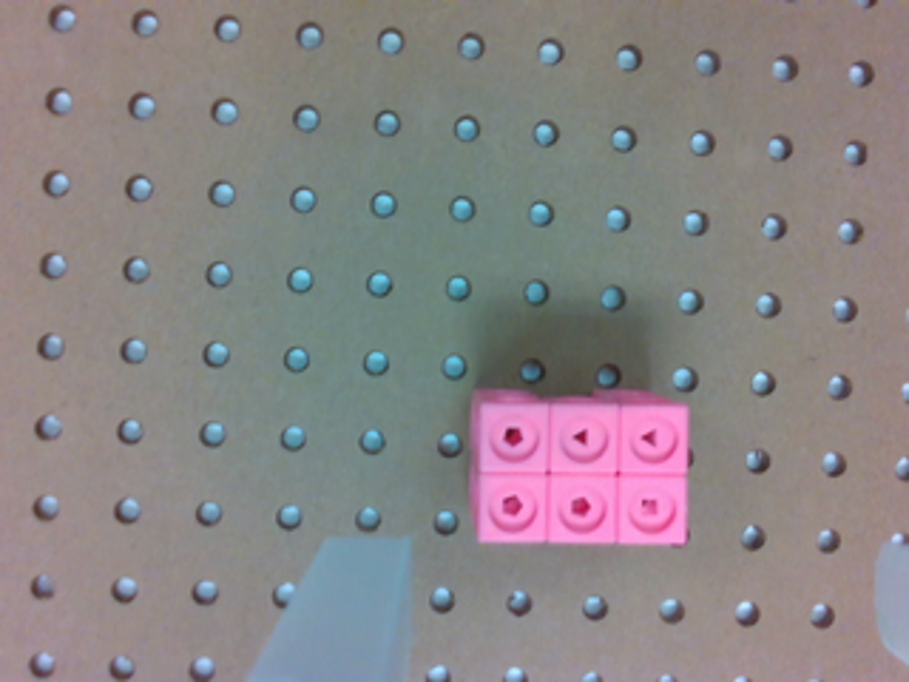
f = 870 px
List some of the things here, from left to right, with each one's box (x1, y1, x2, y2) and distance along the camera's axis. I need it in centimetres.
1. pink plastic block: [472, 389, 548, 475], 24.5 cm
2. pink plastic block: [472, 472, 548, 543], 25.3 cm
3. pink plastic block: [548, 475, 616, 543], 25.2 cm
4. pink plastic block: [548, 395, 619, 475], 24.9 cm
5. pink plastic block: [594, 389, 690, 475], 24.6 cm
6. pink plastic block: [619, 475, 687, 546], 25.1 cm

